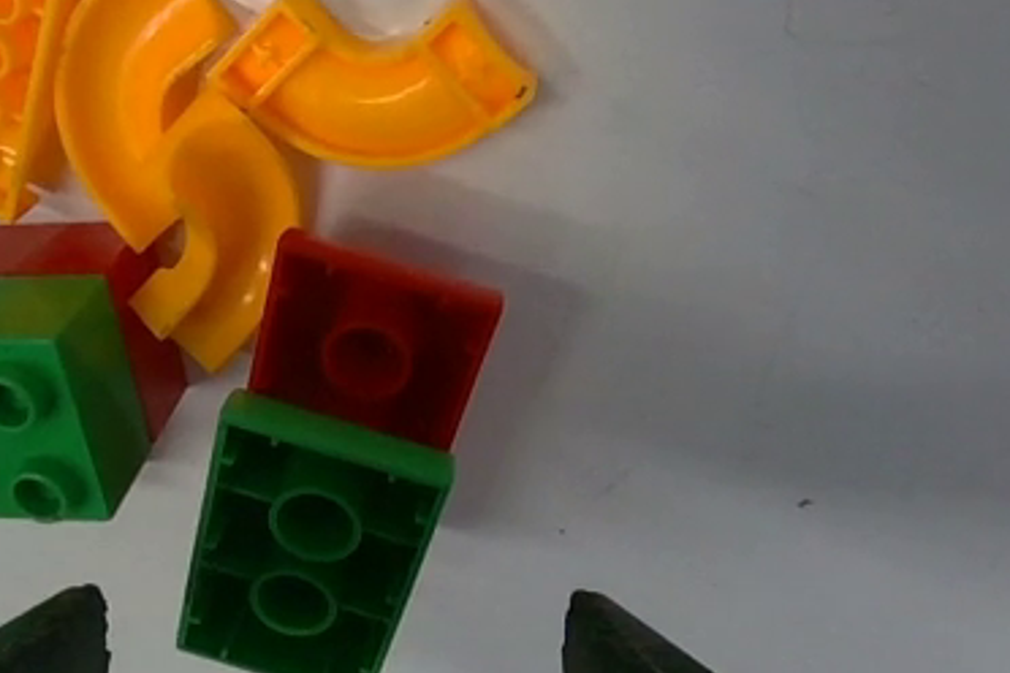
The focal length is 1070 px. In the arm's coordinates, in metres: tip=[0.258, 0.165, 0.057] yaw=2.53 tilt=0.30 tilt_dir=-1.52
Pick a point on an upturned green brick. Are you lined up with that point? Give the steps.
Upturned green brick: at (316, 546)
Going straight down, the gripper lands at: (341, 580)
Offset right in the picture ≈ -0.004 m
Offset up in the picture ≈ 0.007 m
Picture right, in the arm's axes = (cos(yaw), sin(yaw)) = (cos(2.53), sin(2.53)) = (-0.819, 0.574)
Picture up, in the arm's axes = (-sin(yaw), cos(yaw)) = (-0.574, -0.819)
Move = offset right × picture right + offset up × picture up = -0.004 × (-0.819, 0.574) + 0.007 × (-0.574, -0.819) = (-0.001, -0.008) m
Goal = tip + move = (0.258, 0.165) + (-0.001, -0.008) = (0.257, 0.157) m
Distance to move = √((-0.001)² + (-0.008)²) = 0.008 m
Lined up (within 0.02 m)? 0.008 < 0.02, so yes
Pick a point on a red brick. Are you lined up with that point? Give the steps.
Red brick: at (376, 340)
Going straight down, the gripper lands at: (341, 580)
Offset right in the picture ≈ 0.001 m
Offset up in the picture ≈ 0.029 m
Picture right, in the arm's axes = (cos(yaw), sin(yaw)) = (cos(2.53), sin(2.53)) = (-0.819, 0.574)
Picture up, in the arm's axes = (-sin(yaw), cos(yaw)) = (-0.574, -0.819)
Move = offset right × picture right + offset up × picture up = 0.001 × (-0.819, 0.574) + 0.029 × (-0.574, -0.819) = (-0.017, -0.023) m
Goal = tip + move = (0.258, 0.165) + (-0.017, -0.023) = (0.241, 0.142) m
Distance to move = √((-0.017)² + (-0.023)²) = 0.029 m
Lined up (within 0.02 m)? 0.029 ≥ 0.02, so no
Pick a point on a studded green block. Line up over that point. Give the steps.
Studded green block: at (1, 397)
Going straight down, the gripper lands at: (341, 580)
Offset right in the picture ≈ -0.048 m
Offset up in the picture ≈ 0.026 m
Picture right, in the arm's axes = (cos(yaw), sin(yaw)) = (cos(2.53), sin(2.53)) = (-0.819, 0.574)
Picture up, in the arm's axes = (-sin(yaw), cos(yaw)) = (-0.574, -0.819)
Move = offset right × picture right + offset up × picture up = -0.048 × (-0.819, 0.574) + 0.026 × (-0.574, -0.819) = (0.024, -0.049) m
Goal = tip + move = (0.258, 0.165) + (0.024, -0.049) = (0.282, 0.116) m
Distance to move = √(0.024² + (-0.049)²) = 0.055 m
Lined up to begin with (within 0.02 m)? 0.055 ≥ 0.02, so no
